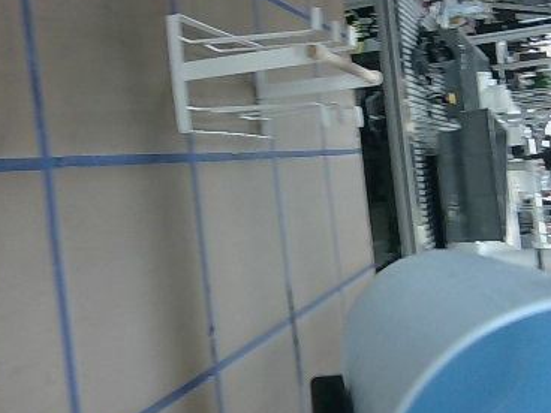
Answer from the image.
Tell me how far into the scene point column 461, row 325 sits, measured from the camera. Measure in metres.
Somewhere near 0.134 m.
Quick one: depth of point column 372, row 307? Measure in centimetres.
Approximately 18.0 cm.
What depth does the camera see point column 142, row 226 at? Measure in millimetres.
692 mm, roughly.
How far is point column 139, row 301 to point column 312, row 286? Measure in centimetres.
~47.6 cm
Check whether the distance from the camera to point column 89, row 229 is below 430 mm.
No.
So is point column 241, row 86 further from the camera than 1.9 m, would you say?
No.
